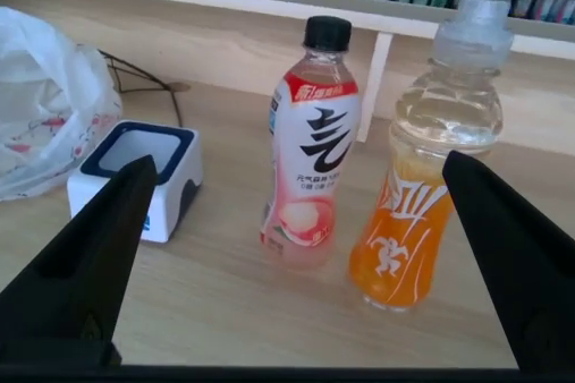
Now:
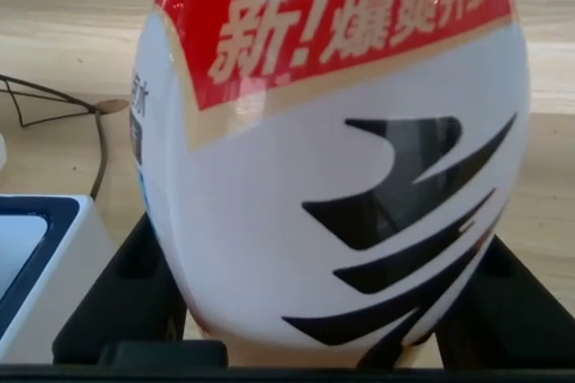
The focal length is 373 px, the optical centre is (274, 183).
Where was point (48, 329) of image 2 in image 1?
[182, 180]
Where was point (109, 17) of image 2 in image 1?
[189, 27]
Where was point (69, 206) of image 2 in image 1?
[189, 134]
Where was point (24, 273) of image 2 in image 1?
[175, 156]
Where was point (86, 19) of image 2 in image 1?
[173, 26]
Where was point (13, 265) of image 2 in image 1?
[168, 153]
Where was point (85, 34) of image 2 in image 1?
[170, 36]
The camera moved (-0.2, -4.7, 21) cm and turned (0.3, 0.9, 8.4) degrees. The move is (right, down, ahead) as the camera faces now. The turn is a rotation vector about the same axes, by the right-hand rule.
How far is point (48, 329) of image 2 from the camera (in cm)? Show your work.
Same point in image 1: (182, 180)
Lens distortion: small
Corrected for the turn = (182, 180) rotated by (-0.3, -0.9, -8.4) degrees = (176, 196)
Disparity in y = 196 - 329 = -133 px
Pixels from centre = 196 - 183 = 13 px
Depth = (focal length · move down - pixels from centre · move ahead) / disparity = (373 · (-4.7) - 13 · 21) / (-133) = (-1753.1 - 273) / (-133) = -2026.1 / (-133) = 15.2 cm
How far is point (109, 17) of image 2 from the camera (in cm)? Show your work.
Same point in image 1: (189, 27)
Lens distortion: small
Corrected for the turn = (189, 27) rotated by (-0.3, -0.9, -8.4) degrees = (161, 43)
Disparity in x = 161 - 109 = 52 px
Pixels from centre = 161 - 274 = -113 px
Depth = (focal length · move right - pixels from centre · move ahead) / disparity = (373 · (-0.2) - (-113) · 21) / 52 = (-74.6 - (-2373)) / 52 = 2298.4 / 52 = 44.2 cm
